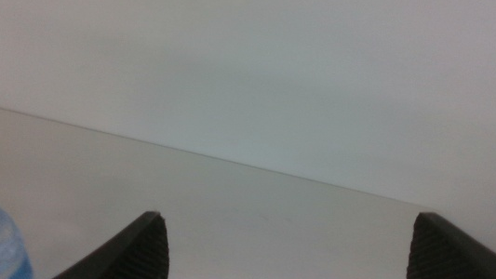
**Question:** If I flick the bottle at x=0, y=263 sideways toward whichever left-or-right border of the image is closest, does it go right or left?
**Answer:** Left.

**Question:** Which vertical rule-of-thirds line is the bottle at x=0, y=263 nearer to: left or right?
**Answer:** Left.

